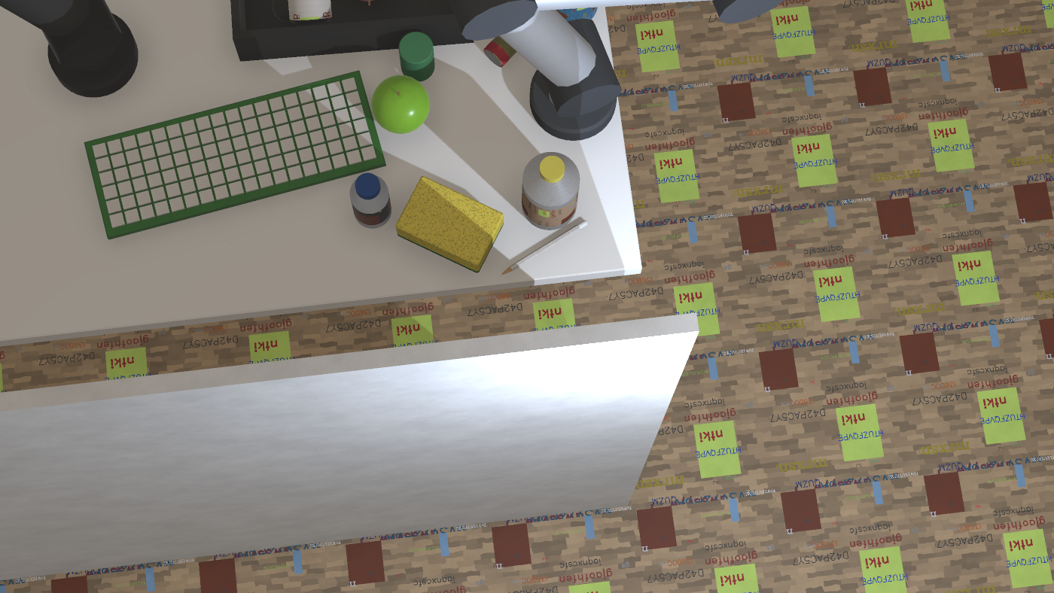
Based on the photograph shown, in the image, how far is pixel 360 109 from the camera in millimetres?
2532

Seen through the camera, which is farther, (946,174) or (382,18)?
(946,174)

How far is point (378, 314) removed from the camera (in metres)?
3.320

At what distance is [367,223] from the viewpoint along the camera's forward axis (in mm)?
2489

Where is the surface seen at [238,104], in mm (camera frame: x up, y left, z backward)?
(242, 365, -2534)

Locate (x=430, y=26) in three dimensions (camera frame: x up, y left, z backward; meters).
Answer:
(0.338, 0.121, -2.511)

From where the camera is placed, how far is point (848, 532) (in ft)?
10.626

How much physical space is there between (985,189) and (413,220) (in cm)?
130.1

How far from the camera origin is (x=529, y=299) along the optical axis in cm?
333.1

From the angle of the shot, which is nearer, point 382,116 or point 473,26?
point 473,26

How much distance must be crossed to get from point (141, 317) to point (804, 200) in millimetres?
1322

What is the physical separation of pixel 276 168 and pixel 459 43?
0.288 m

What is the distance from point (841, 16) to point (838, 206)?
346mm

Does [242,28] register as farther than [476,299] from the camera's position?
No

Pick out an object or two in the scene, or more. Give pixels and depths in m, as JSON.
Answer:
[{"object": "bottle", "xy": [370, 201], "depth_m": 2.427}, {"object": "pencil", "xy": [545, 247], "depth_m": 2.500}]

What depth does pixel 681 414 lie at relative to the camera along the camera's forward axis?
328.5 centimetres

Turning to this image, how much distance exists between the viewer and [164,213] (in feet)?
8.180

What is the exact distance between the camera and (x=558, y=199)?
7.910 ft
